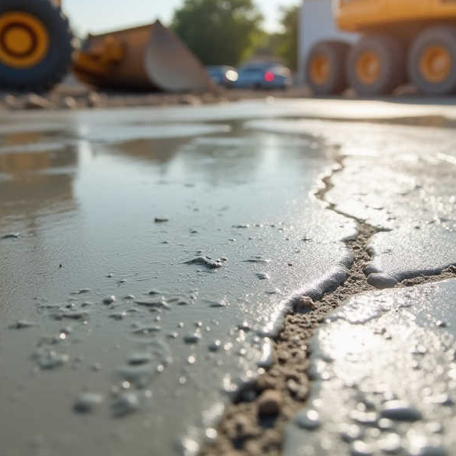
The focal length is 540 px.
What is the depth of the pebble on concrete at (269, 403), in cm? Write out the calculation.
Endpoints: (270, 389), (270, 417)
Real size ≈ 2.8 cm
Apparent size = 417 - 389 = 28 px
Depth = focal length × real size / apparent size = 540 × 2.8 / 28 = 54.0 cm
